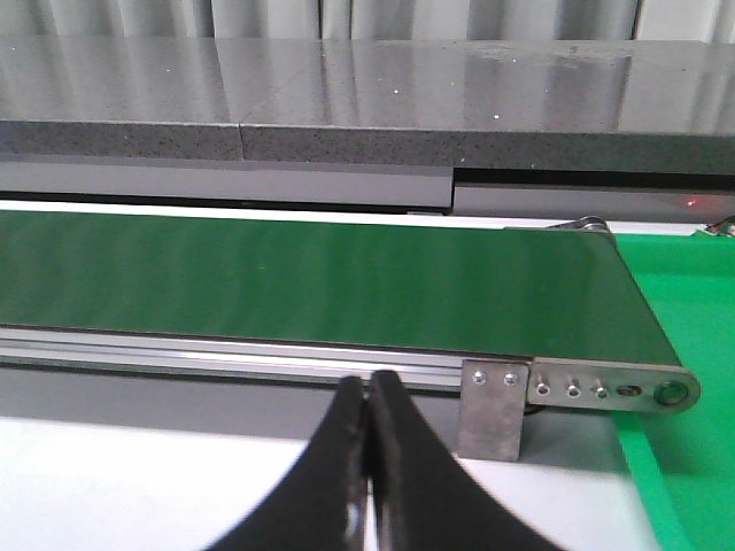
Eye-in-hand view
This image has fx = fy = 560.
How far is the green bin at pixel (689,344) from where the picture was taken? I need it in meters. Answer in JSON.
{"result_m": 0.403}
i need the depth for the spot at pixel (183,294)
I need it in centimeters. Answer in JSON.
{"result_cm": 34.5}
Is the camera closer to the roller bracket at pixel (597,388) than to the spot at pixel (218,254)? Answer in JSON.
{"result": true}
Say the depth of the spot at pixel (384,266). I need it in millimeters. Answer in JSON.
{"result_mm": 371}
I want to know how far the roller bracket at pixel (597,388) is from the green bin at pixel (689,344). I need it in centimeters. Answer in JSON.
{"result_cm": 16.6}
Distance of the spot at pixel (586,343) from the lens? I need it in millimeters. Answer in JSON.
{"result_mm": 297}
